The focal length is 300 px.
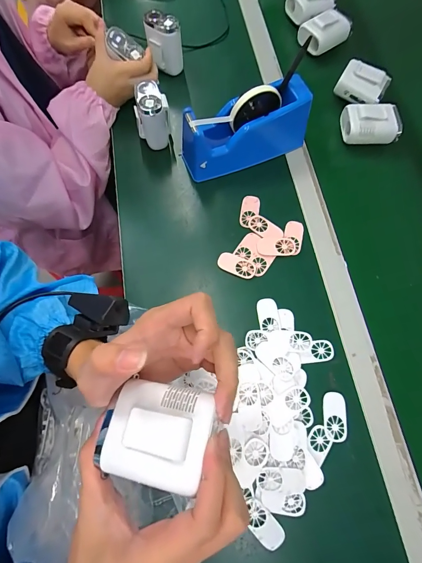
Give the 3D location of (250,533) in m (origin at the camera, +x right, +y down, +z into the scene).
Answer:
(0.046, 0.294, 0.354)

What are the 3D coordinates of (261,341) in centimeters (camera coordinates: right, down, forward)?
(6.9, 8.2, 41.9)

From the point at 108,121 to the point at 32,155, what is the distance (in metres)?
0.144

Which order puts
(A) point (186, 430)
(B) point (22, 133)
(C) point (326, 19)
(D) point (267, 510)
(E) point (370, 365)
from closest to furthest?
1. (A) point (186, 430)
2. (D) point (267, 510)
3. (E) point (370, 365)
4. (B) point (22, 133)
5. (C) point (326, 19)

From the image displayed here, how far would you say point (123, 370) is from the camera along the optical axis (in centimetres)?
17.7

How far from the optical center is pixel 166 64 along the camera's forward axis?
23.22 inches

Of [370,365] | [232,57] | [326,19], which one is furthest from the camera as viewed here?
[232,57]

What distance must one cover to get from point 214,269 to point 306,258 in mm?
144

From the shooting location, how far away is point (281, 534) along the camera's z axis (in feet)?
1.158

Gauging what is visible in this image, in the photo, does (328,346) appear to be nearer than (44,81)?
Yes

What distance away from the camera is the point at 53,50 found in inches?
22.32

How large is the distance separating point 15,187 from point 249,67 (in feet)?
1.746

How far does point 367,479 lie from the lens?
0.376m

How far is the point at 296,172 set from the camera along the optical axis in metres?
0.516

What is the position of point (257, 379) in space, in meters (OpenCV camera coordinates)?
(0.060, 0.126, 0.392)

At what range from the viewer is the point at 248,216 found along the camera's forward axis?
19.24 inches

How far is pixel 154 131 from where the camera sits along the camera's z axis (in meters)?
0.526

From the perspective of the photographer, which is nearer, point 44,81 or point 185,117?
point 185,117

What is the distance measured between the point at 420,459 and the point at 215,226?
0.443 meters

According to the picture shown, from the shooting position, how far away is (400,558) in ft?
1.136

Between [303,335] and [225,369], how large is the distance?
235 mm

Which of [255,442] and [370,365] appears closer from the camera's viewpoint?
[255,442]

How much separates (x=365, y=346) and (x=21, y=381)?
0.421 meters
